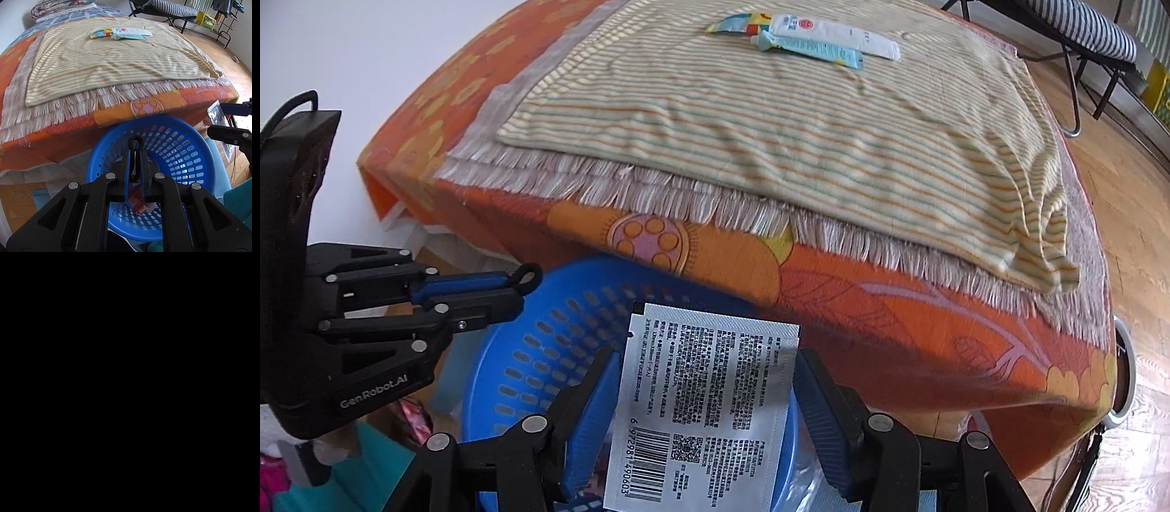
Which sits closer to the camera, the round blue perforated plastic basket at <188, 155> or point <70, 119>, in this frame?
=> point <70, 119>
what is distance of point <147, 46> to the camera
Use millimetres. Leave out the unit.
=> 257
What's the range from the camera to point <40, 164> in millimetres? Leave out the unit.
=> 271
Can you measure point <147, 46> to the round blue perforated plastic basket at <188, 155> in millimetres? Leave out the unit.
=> 297
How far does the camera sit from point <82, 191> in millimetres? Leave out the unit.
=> 69
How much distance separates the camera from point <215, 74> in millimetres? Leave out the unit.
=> 248
